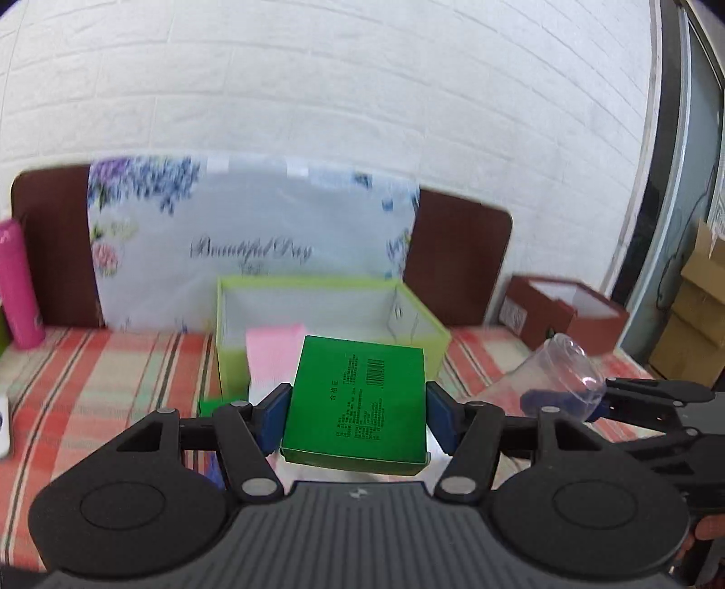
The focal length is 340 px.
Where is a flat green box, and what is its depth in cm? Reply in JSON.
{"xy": [358, 398], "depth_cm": 13.1}
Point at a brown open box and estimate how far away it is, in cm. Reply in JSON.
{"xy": [566, 313], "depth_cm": 50.9}
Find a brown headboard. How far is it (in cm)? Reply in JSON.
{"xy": [457, 254], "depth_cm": 55.9}
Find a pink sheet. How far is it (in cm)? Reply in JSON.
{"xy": [274, 353], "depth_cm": 31.5}
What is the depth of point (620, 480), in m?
0.048
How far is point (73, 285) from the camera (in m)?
0.372
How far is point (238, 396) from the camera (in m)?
0.345
